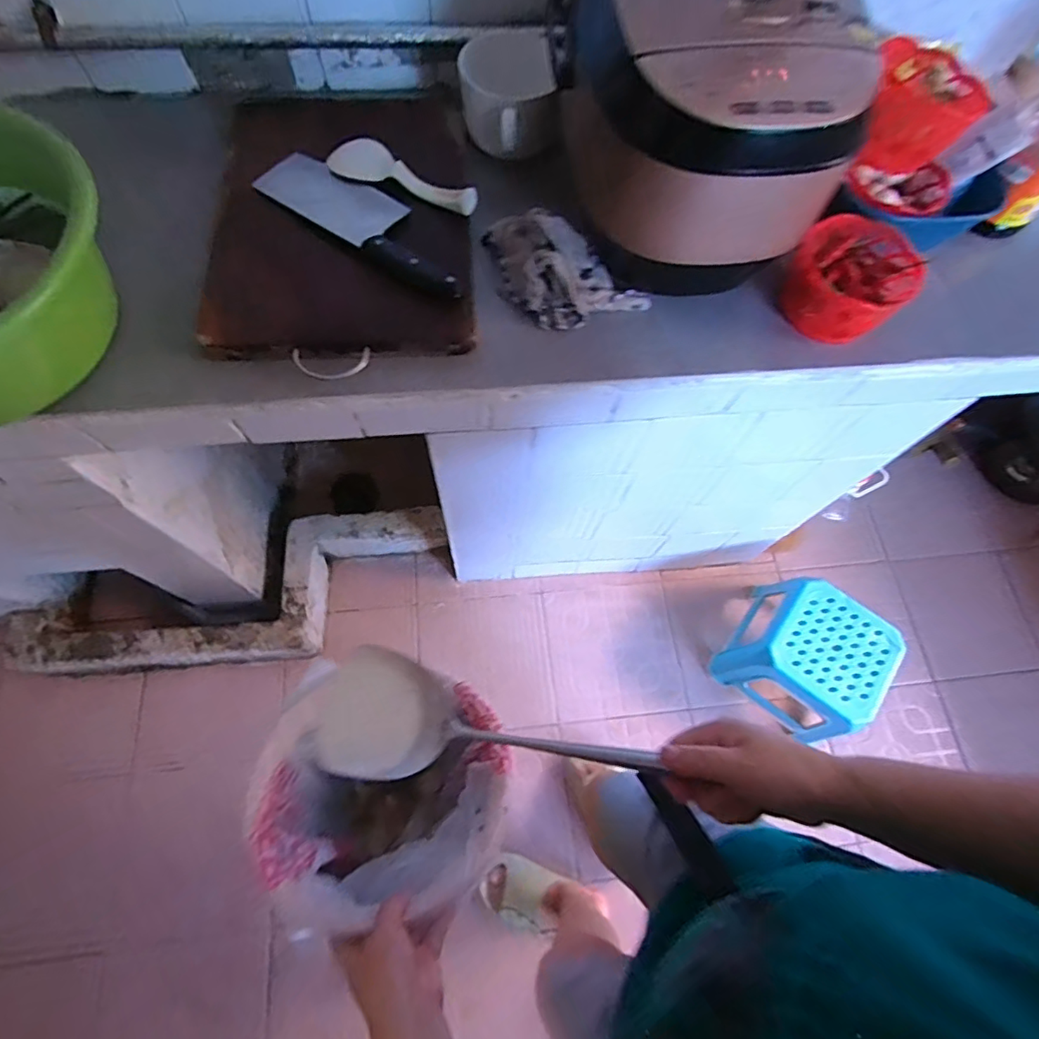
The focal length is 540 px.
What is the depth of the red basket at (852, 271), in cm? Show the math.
Endpoints: (790, 325), (898, 232)
Actual size ≈ 16.2 cm
Apparent size = √((898 − 790)² + (325 − 232)²) = 143 px
Distance from the camera = focal length × actual size / apparent size = 540 × 16.2 / 143 = 61.2 cm
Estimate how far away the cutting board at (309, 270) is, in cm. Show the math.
Endpoints: (211, 239), (471, 237)
Actual size ≈ 30.1 cm
Apparent size = √((471 − 211)² + (239 − 237)²) = 260 px
Distance from the camera = focal length × actual size / apparent size = 540 × 30.1 / 260 = 62.5 cm
